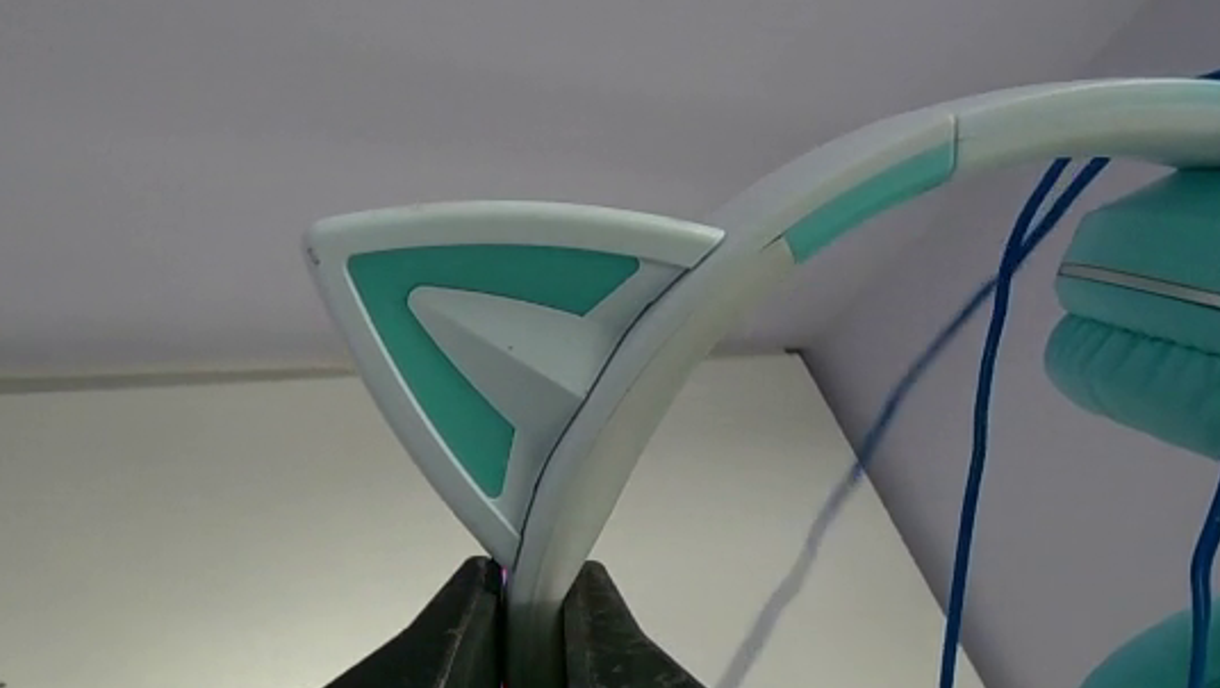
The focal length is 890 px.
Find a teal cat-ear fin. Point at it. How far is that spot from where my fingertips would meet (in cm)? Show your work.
Where the fingertips would meet: at (533, 575), depth ≈ 14.9 cm
Teal cat-ear fin: at (483, 315), depth ≈ 11.5 cm
Ahead = object depth − fingertip depth = 11.5 − 14.9 = -3.4 cm
Right of the fingertips ≈ -0.5 cm
Down from the fingertips ≈ -3.7 cm
Straight-line distance = √(ahead² + right² + down²) = √((-3.4)² + (-0.5)² + (-3.7)²) = 5.0 cm
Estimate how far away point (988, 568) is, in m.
0.882
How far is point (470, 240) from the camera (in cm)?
11.2
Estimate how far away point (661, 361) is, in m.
0.115
